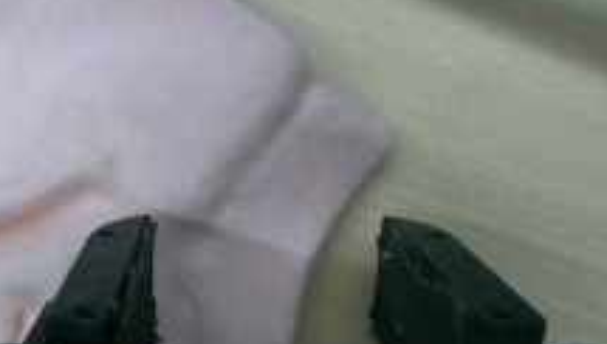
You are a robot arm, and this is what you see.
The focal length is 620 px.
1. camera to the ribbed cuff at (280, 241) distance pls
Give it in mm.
118
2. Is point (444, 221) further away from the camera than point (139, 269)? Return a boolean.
true
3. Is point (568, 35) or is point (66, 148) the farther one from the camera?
point (568, 35)
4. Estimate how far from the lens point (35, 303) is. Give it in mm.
96
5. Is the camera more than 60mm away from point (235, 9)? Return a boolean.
true
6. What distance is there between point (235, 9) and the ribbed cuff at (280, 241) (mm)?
46
